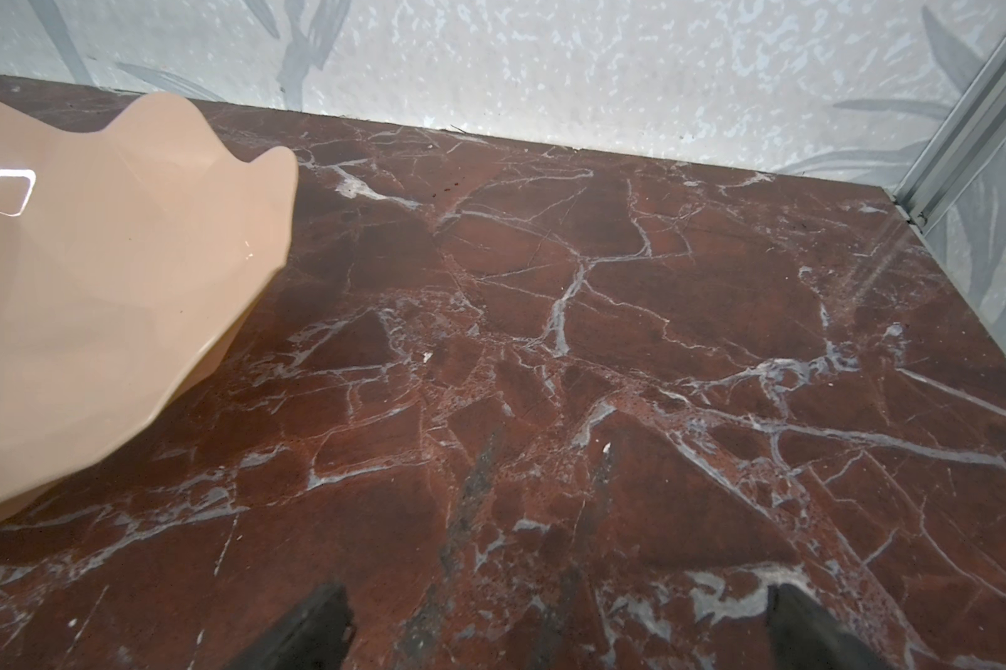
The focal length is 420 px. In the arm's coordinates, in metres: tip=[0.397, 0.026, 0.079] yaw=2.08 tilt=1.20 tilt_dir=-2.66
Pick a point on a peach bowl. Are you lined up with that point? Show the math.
Peach bowl: pixel (129, 233)
Spot straight below the gripper: (540, 661)
Gap right in the picture ≈ -0.233 m
Gap up in the picture ≈ 0.172 m
Picture right, in the arm's axes = (cos(yaw), sin(yaw)) = (cos(2.08), sin(2.08)) = (-0.487, 0.873)
Picture up, in the arm's axes = (-sin(yaw), cos(yaw)) = (-0.873, -0.487)
Move = gap right * picture right + gap up * picture up = -0.233 * (-0.487, 0.873) + 0.172 * (-0.873, -0.487) = (-0.037, -0.287) m
Target = tip + move = (0.397, 0.026) + (-0.037, -0.287) = (0.360, -0.261) m
Length of the move = sqrt((-0.037)^2 + (-0.287)^2) = 0.289 m
Lined up (within 0.02 m)? 0.289 >= 0.02, so no
